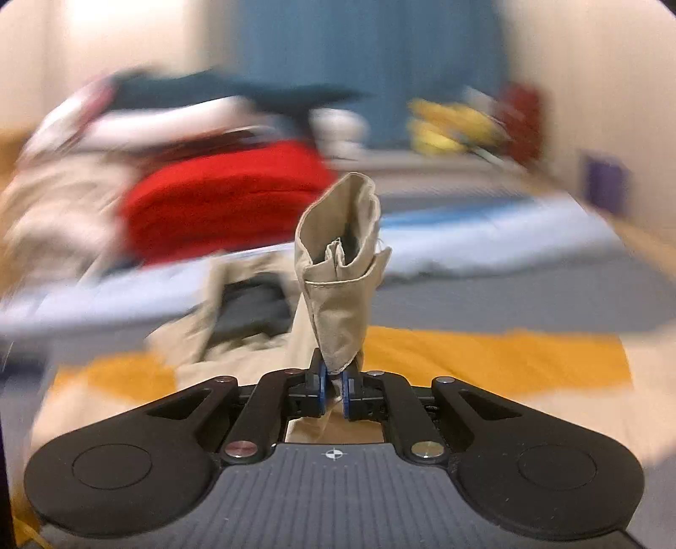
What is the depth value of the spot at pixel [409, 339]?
42.2 centimeters
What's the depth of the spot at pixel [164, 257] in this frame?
70.9 centimeters
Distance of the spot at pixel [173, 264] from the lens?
69.1 centimeters
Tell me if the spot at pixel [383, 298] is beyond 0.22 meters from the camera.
yep
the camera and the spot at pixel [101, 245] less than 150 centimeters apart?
yep
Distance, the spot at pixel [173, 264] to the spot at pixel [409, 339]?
57.4 centimeters
